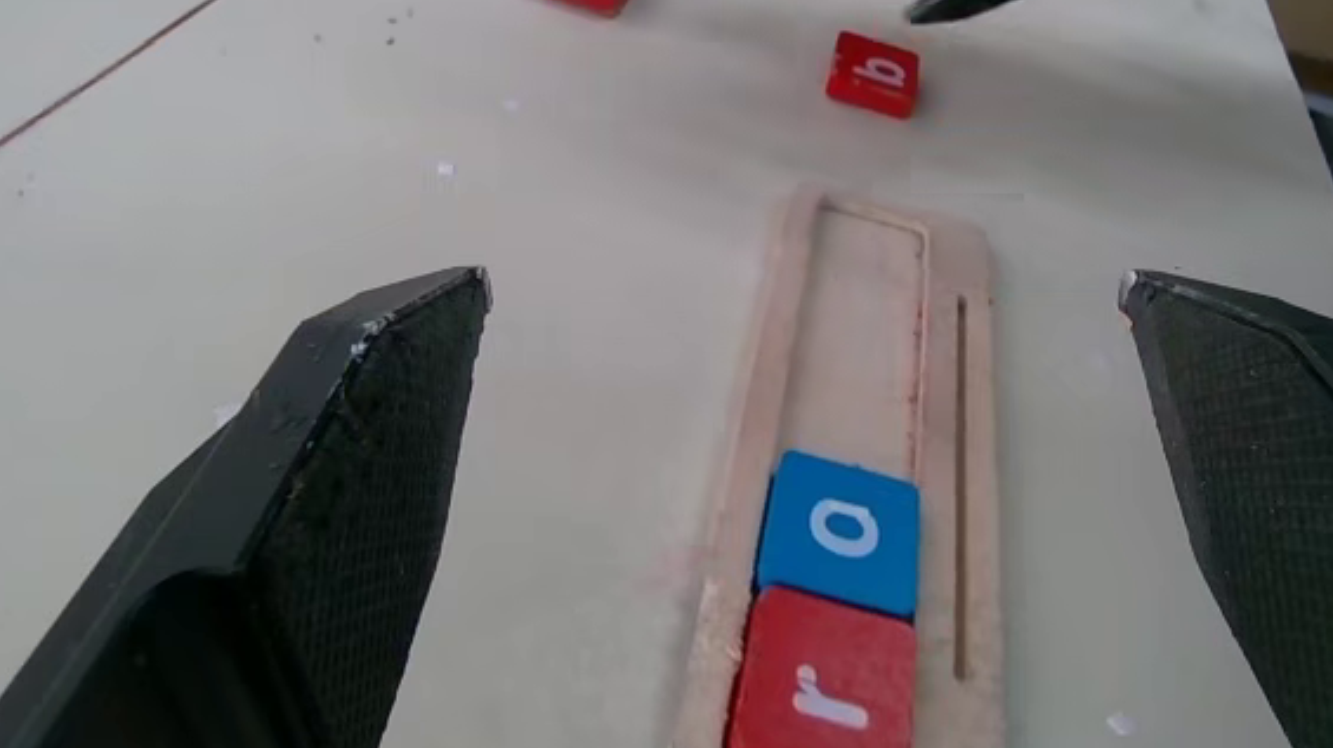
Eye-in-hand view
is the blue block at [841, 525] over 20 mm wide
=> yes
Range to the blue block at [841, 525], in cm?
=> Looks like 19.0 cm.
